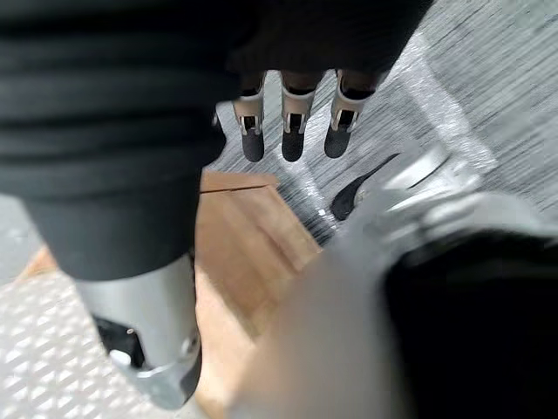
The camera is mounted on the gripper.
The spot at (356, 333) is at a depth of 139 mm.
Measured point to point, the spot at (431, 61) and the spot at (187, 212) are 661 mm apart.
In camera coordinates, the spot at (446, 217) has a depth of 194 mm.
